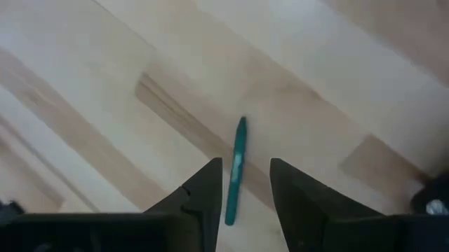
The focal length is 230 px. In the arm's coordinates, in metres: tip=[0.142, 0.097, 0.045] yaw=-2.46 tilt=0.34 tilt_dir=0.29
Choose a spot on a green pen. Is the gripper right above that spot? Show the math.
Green pen: at (235, 168)
Spot straight below the gripper: (266, 135)
Gap right in the picture ~ -0.021 m
Gap up in the picture ~ -0.026 m
Picture right, in the arm's axes = (cos(yaw), sin(yaw)) = (cos(-2.46), sin(-2.46)) = (-0.777, -0.630)
Picture up, in the arm's axes = (-sin(yaw), cos(yaw)) = (0.630, -0.777)
Move = gap right * picture right + gap up * picture up = -0.021 * (-0.777, -0.630) + (-0.026) * (0.630, -0.777) = (0.000, 0.033) m
Target = tip + move = (0.142, 0.097) + (0.000, 0.033) = (0.142, 0.130) m
Distance to move = sqrt(0.000**2 + 0.033**2) = 0.033 m
Lined up (within 0.02 m)? 0.033 >= 0.02, so no
